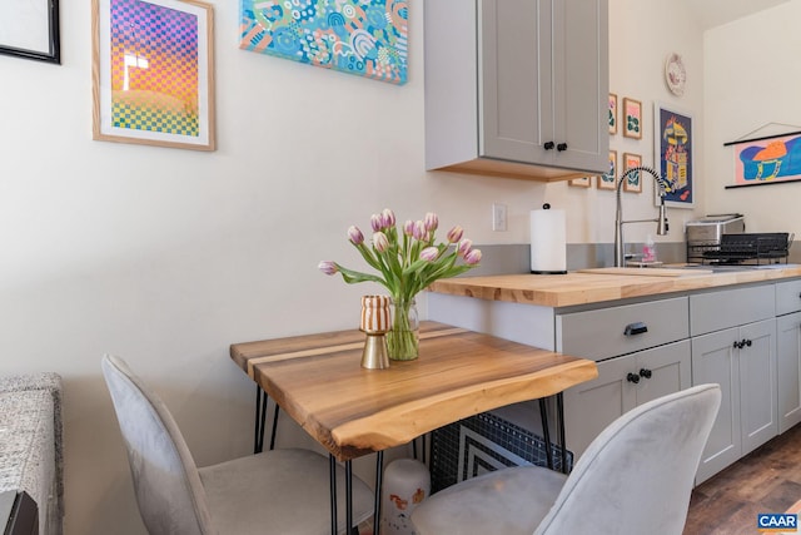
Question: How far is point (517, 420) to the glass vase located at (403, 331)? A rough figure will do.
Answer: It comes to 0.5 meters.

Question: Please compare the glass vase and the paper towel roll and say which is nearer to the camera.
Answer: Pretty sure it's the glass vase.

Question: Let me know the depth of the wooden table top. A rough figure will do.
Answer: Maybe 1.2 meters.

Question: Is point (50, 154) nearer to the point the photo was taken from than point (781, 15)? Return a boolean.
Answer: True

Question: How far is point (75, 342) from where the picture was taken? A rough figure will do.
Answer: About 1.4 meters from the camera.

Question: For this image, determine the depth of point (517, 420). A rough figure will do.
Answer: The depth is 1.6 meters.

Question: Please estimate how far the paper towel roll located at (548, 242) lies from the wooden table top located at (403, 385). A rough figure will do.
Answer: Approximately 1.2 meters.

